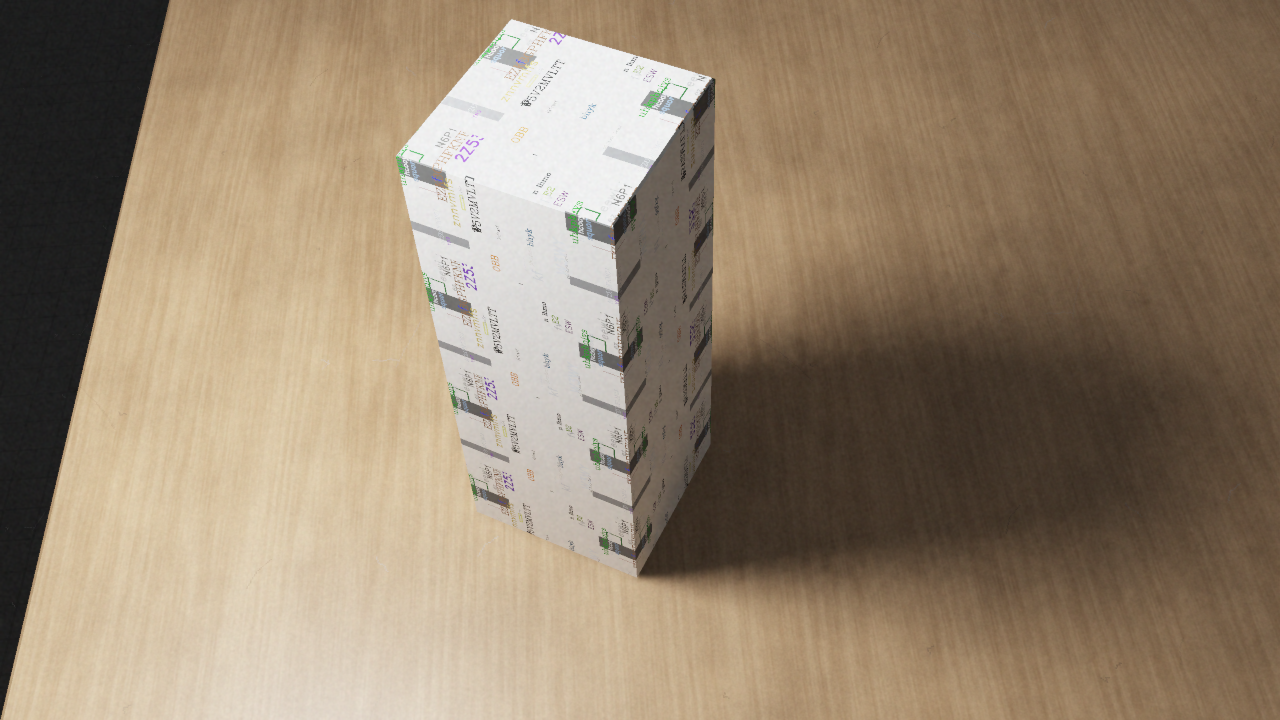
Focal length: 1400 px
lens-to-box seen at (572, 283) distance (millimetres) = 409
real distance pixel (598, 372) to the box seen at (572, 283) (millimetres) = 39
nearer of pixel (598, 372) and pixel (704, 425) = pixel (598, 372)
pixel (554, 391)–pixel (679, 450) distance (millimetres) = 83
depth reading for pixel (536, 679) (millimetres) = 506
